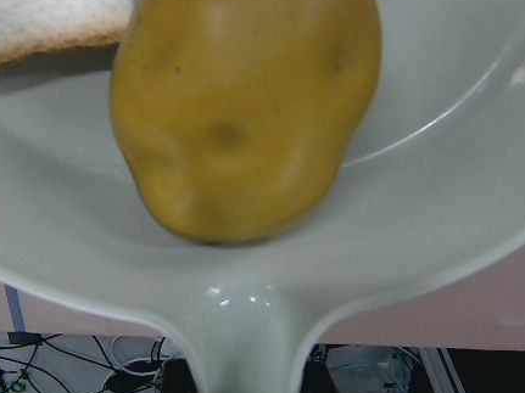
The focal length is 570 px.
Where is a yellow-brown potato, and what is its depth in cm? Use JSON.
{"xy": [244, 80], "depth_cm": 12.7}
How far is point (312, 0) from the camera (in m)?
0.12
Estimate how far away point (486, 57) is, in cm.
16.8
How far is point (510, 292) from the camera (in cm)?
46.5
